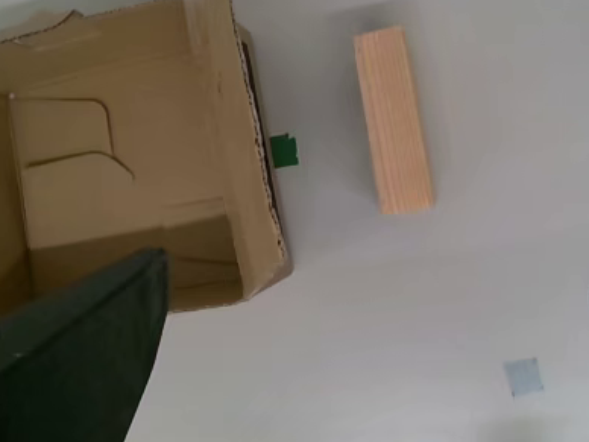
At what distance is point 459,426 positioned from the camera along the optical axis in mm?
445

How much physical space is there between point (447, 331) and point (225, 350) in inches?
7.00

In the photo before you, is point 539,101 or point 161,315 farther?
point 539,101

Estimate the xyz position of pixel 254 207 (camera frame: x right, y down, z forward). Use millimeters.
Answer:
(-21, -7, 322)

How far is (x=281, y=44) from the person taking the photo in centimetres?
46.4

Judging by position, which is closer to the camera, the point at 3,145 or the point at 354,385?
the point at 354,385

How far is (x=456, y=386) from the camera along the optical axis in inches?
17.48

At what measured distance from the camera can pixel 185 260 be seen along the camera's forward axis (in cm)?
48.7

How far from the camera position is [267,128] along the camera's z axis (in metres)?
0.471

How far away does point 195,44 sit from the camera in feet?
1.179

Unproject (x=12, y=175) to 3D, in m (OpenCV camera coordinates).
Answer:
(-0.242, -0.040, 0.523)

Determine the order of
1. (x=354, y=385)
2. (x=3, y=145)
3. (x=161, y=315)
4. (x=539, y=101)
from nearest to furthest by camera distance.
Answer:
(x=161, y=315) → (x=539, y=101) → (x=354, y=385) → (x=3, y=145)

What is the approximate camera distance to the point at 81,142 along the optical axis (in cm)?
50.7

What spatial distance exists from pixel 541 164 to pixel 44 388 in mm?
408

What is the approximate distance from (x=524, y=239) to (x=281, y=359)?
0.686 feet

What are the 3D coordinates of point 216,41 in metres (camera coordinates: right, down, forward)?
(-0.043, -0.100, 0.327)

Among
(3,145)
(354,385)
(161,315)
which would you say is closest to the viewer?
(161,315)

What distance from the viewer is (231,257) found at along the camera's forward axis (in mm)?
476

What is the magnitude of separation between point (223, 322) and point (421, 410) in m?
0.169

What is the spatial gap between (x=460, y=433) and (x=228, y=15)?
0.339 m

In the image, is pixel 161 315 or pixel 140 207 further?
pixel 140 207

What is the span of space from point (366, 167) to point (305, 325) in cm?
13.3

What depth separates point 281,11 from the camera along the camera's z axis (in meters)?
0.462
